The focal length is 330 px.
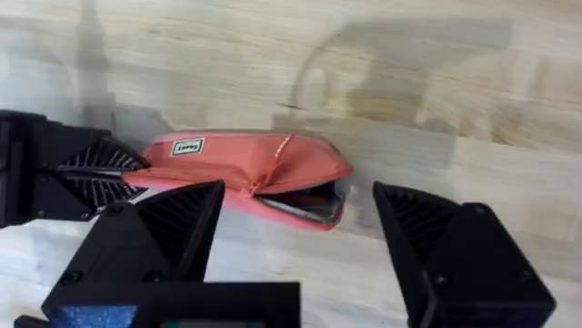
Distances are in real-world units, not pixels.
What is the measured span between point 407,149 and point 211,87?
0.754 feet

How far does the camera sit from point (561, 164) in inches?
13.43

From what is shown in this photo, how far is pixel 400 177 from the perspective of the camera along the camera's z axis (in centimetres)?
36.9

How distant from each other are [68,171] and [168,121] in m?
0.122

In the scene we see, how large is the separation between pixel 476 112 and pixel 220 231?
0.324m

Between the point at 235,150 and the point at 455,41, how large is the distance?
9.59 inches

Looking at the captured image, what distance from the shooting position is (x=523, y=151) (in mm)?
344

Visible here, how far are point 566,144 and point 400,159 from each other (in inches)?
6.42

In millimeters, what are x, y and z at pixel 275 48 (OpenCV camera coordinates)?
(-20, -119, 358)

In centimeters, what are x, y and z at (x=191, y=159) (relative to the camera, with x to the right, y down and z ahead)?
(-10.6, 0.1, 34.3)

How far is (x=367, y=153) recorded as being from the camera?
369mm

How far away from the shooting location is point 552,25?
0.314 metres

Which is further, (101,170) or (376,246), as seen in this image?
(376,246)

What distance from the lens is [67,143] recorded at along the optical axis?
11.72 inches

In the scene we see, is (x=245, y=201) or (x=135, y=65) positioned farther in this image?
(x=135, y=65)

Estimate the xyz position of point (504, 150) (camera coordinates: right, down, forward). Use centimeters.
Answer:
(21.8, -0.9, 34.6)

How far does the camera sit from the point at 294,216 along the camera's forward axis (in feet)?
0.990

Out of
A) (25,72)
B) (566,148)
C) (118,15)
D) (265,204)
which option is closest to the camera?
(265,204)

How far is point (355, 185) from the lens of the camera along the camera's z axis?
0.380 meters

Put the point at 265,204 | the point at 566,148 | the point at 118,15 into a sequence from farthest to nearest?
the point at 118,15 > the point at 566,148 > the point at 265,204

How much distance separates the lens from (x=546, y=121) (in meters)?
0.334

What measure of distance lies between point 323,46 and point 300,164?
132 millimetres

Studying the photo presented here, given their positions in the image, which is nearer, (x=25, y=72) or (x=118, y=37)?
(x=118, y=37)
